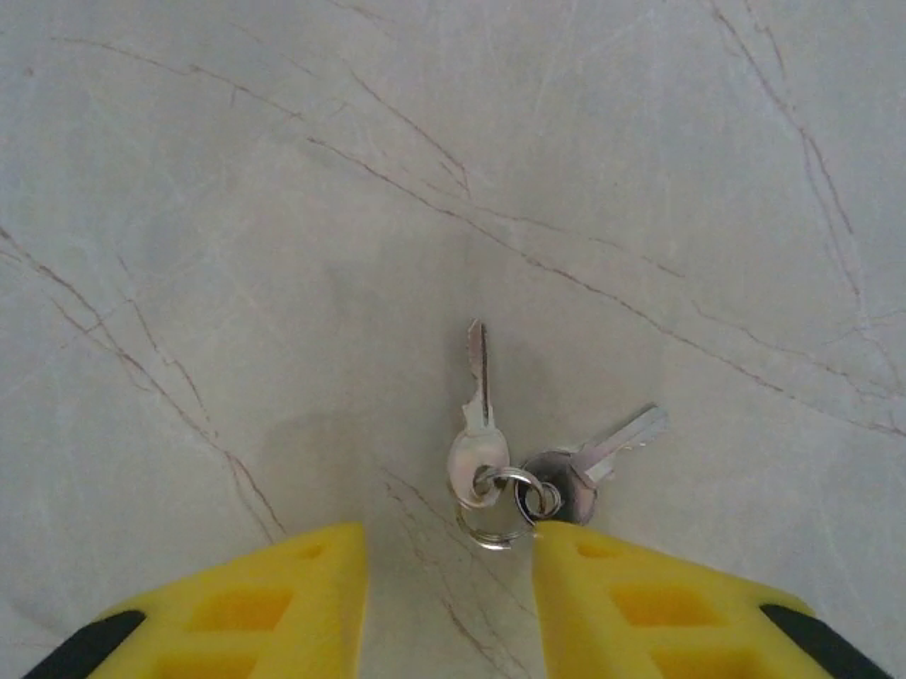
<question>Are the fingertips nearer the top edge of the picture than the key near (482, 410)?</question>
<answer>no</answer>
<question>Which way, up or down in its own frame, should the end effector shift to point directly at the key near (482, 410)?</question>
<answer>up</answer>
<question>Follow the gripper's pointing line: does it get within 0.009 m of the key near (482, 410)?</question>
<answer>no</answer>
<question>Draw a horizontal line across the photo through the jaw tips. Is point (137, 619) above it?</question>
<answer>no</answer>
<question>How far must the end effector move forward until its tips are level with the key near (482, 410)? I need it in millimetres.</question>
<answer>12 mm</answer>
